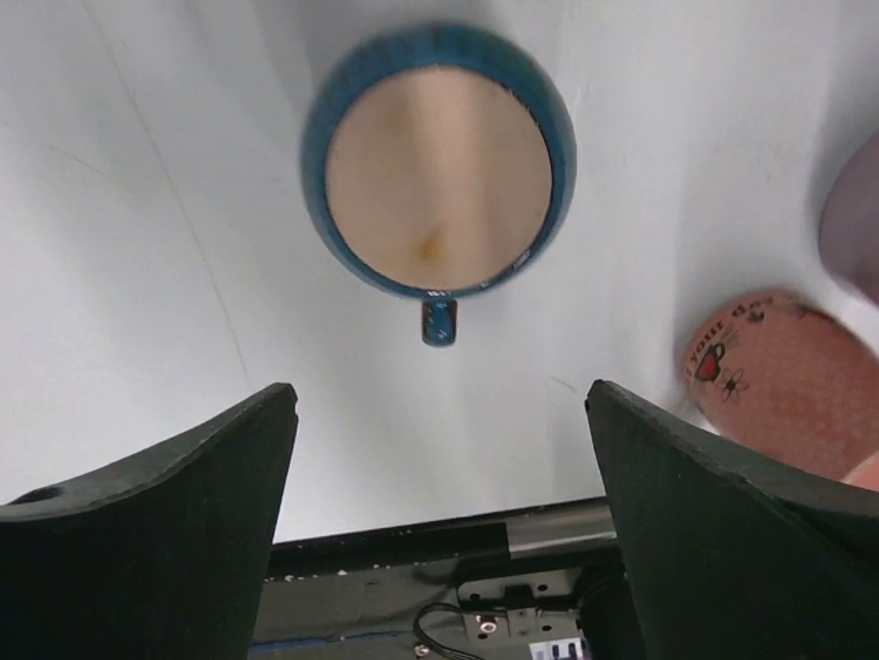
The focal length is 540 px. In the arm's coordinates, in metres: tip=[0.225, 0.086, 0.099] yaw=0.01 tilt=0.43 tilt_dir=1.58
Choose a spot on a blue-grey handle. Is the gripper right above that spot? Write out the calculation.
Blue-grey handle: at (437, 312)
Where the gripper would land: (442, 330)
Error right in the picture ≈ -0.001 m
Error up in the picture ≈ 0.007 m
Picture right, in the arm's axes = (cos(yaw), sin(yaw)) = (cos(0.01), sin(0.01)) = (1.000, 0.010)
Picture up, in the arm's axes = (-sin(yaw), cos(yaw)) = (-0.010, 1.000)
Move = error right × picture right + error up × picture up = -0.001 × (1.000, 0.010) + 0.007 × (-0.010, 1.000) = (-0.001, 0.007) m
Goal = tip + move = (0.225, 0.086) + (-0.001, 0.007) = (0.224, 0.093) m
Length of the move = √((-0.001)² + 0.007²) = 0.007 m
Lined up (within 0.02 m)? 0.007 < 0.02, so yes
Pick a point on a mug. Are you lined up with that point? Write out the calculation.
Mug: at (437, 161)
Where the gripper would land: (442, 330)
Error right in the picture ≈ 0.000 m
Error up in the picture ≈ 0.059 m
Picture right, in the arm's axes = (cos(yaw), sin(yaw)) = (cos(0.01), sin(0.01)) = (1.000, 0.010)
Picture up, in the arm's axes = (-sin(yaw), cos(yaw)) = (-0.010, 1.000)
Move = error right × picture right + error up × picture up = 0.000 × (1.000, 0.010) + 0.059 × (-0.010, 1.000) = (-0.001, 0.059) m
Goal = tip + move = (0.225, 0.086) + (-0.001, 0.059) = (0.224, 0.145) m
Length of the move = √((-0.001)² + 0.059²) = 0.059 m
Lined up (within 0.02 m)? 0.059 ≥ 0.02, so no
